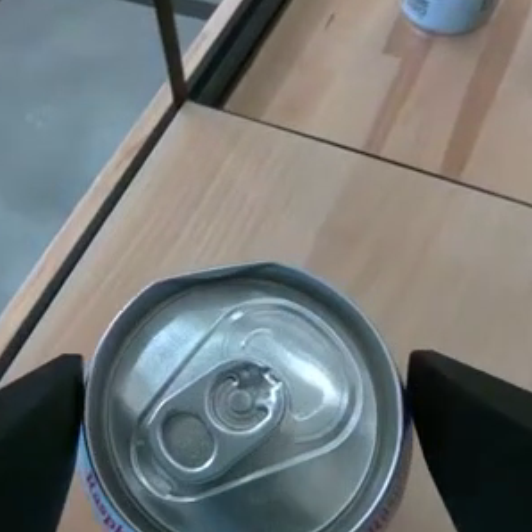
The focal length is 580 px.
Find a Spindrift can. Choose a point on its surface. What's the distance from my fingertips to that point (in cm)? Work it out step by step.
Where the fingertips would meet: at (252, 381), depth ~ 11.0 cm
Spindrift can: at (243, 443), depth ~ 9.8 cm
Ahead = object depth - fingertip depth = 9.8 - 11.0 = -1.2 cm
Right of the fingertips ~ -0.2 cm
Down from the fingertips ~ 0.9 cm
Straight-line distance = sqrt(ahead**2 + right**2 + down**2) = sqrt((-1.2)**2 + (-0.2)**2 + 0.9**2) = 1.5 cm
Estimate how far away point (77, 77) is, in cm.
158.8
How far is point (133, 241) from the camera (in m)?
0.261
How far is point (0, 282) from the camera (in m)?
1.315
